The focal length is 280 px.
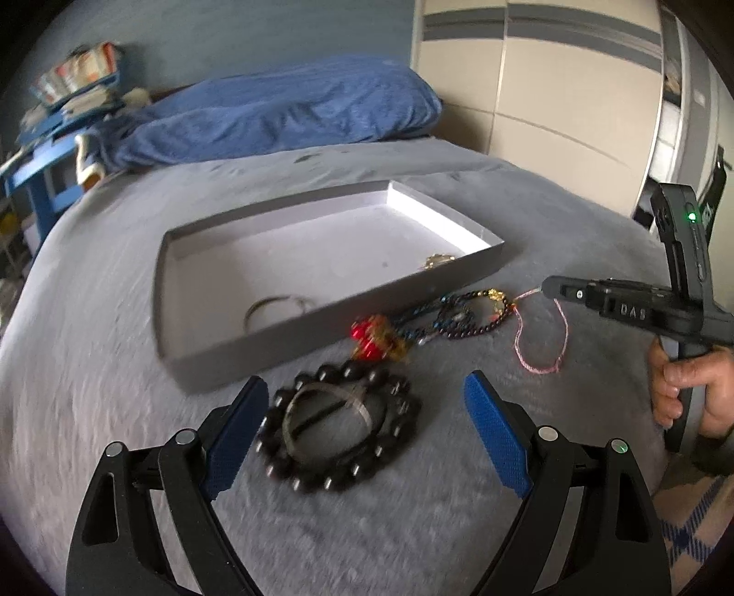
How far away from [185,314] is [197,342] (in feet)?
0.120

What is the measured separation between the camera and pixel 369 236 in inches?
11.90

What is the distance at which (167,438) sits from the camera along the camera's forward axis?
0.121 metres

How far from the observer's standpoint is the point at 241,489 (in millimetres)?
108

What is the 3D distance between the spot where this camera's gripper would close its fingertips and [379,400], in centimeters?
3.2

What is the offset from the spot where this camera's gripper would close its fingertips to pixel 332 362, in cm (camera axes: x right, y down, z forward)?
(-2.2, 0.3, 4.6)

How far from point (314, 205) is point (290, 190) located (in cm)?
15.0

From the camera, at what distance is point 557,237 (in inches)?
14.10

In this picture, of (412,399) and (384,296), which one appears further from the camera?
(384,296)

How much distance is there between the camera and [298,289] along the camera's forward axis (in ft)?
0.751

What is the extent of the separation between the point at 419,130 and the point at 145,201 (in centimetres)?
95.9

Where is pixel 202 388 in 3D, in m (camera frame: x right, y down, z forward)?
(-0.099, 0.051, 0.144)

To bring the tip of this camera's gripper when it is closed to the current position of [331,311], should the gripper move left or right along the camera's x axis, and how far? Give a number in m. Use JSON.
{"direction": "left", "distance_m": 0.021}

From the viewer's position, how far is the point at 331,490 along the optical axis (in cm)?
11.4

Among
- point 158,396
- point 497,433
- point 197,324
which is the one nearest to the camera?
point 497,433

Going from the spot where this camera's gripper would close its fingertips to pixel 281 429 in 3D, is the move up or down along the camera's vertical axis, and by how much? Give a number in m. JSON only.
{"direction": "down", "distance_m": 0.032}

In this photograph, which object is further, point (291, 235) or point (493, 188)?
point (493, 188)

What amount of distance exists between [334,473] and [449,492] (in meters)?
0.058

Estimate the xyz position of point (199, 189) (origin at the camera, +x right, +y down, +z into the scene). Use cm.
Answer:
(-32.7, -22.2, 45.0)

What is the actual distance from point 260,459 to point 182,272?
0.681 feet

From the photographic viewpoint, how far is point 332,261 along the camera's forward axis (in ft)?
0.864

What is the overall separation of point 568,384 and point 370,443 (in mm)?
148

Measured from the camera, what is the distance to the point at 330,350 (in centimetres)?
18.4

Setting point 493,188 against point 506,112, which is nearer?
point 493,188

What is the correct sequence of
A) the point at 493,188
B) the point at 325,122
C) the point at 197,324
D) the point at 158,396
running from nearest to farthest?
the point at 158,396
the point at 197,324
the point at 493,188
the point at 325,122

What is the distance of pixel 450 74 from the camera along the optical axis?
1.320 meters

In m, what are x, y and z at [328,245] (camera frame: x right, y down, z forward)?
(-0.039, -0.059, 0.284)
